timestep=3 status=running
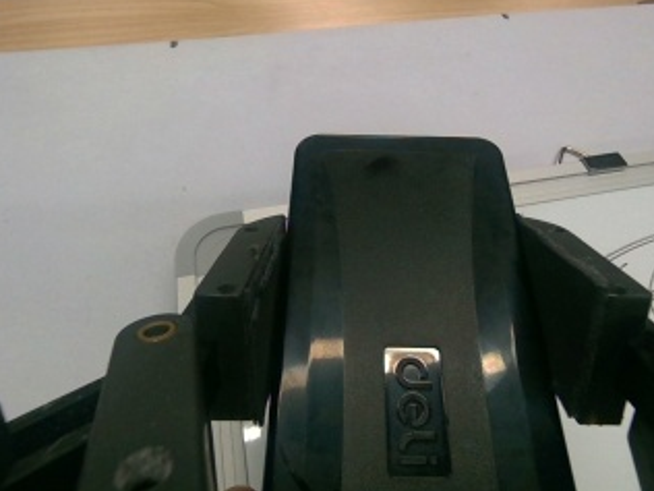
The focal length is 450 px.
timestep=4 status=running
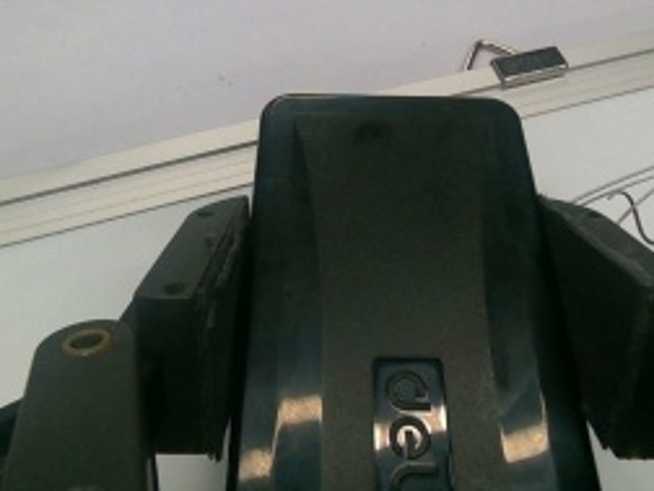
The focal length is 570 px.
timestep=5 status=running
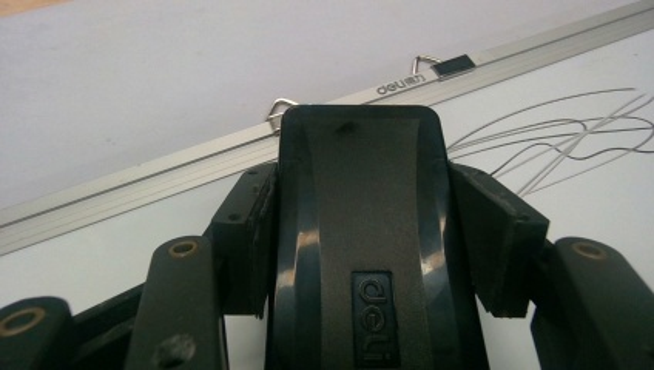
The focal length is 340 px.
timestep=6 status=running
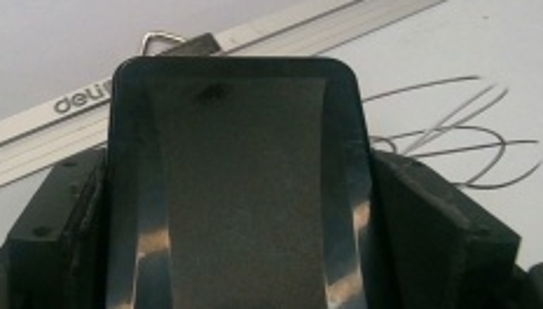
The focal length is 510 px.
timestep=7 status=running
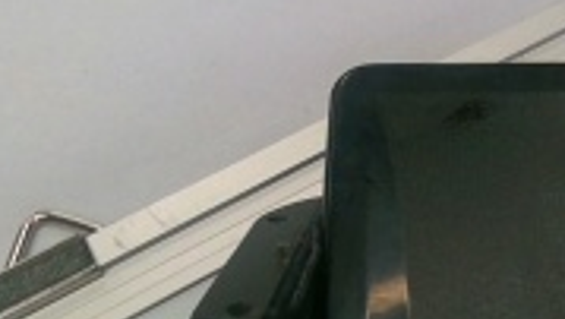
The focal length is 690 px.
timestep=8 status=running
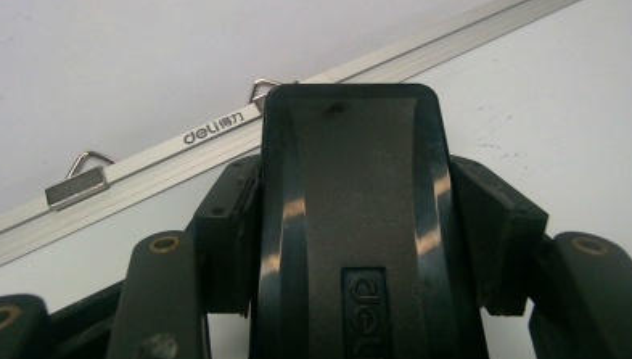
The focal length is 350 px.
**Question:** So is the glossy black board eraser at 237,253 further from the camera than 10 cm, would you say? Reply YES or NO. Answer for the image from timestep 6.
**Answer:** NO.

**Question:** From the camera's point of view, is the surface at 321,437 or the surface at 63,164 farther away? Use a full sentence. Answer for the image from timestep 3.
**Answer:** For the surface at 63,164 versus the surface at 321,437, the deeper object is the surface at 63,164.

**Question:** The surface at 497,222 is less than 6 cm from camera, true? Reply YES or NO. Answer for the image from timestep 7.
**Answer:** NO.

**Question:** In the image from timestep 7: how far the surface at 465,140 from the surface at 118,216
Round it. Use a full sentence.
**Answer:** The segment joining the surface at 465,140 and the surface at 118,216 has a length of 8 cm.

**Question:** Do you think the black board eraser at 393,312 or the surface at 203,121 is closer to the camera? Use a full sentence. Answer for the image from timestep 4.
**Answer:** For the black board eraser at 393,312 versus the surface at 203,121, closer to the camera is the black board eraser at 393,312.

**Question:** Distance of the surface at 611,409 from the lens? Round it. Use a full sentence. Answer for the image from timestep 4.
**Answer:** The photo places the surface at 611,409 at a depth of 7 cm.

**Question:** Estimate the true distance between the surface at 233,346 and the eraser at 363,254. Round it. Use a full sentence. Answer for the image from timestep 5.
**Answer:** The surface at 233,346 and the eraser at 363,254 are 5 cm apart.

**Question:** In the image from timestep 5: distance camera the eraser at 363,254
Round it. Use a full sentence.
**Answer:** The eraser at 363,254 appears at a camera distance of 8 cm.

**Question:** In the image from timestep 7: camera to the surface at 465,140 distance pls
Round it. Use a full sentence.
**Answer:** The camera sees the surface at 465,140 at a depth of 9 cm.

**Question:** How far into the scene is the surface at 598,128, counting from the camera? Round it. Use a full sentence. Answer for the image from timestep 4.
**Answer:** The camera's distance to the surface at 598,128 comes out to 14 cm.

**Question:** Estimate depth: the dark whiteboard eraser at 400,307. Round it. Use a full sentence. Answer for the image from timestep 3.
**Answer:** Seen from the camera, the dark whiteboard eraser at 400,307 lies at a depth of 8 cm.

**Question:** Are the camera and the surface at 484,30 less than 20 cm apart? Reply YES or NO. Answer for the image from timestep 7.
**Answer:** YES.

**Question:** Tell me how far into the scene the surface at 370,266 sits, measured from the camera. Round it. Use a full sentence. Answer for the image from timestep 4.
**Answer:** The z-distance from the camera to the surface at 370,266 is 8 cm.

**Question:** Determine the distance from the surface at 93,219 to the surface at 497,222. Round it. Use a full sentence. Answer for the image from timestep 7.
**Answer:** In the real scene, the surface at 93,219 and the surface at 497,222 are separated by 9 cm, point to point.

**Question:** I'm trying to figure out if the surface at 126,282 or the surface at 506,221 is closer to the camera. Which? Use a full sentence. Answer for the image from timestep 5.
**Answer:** In the depth comparison of the surface at 126,282 and the surface at 506,221, the closer one is the surface at 506,221.

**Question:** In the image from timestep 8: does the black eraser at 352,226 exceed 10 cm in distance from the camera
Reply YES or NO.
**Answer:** NO.

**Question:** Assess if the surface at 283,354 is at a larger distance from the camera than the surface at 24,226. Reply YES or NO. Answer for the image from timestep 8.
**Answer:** NO.

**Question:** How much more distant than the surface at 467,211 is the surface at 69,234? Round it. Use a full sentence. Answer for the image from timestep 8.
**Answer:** Measured from the camera, the surface at 69,234 sits behind the surface at 467,211 by 3 cm.

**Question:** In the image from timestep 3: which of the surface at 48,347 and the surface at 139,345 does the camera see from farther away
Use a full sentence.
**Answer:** Between the surface at 139,345 and the surface at 48,347, the one that lies farther from the camera is the surface at 48,347.

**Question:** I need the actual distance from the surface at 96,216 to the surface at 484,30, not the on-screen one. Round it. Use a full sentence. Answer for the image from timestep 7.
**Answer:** As the crow flies, the surface at 96,216 to the surface at 484,30 is 9 cm.

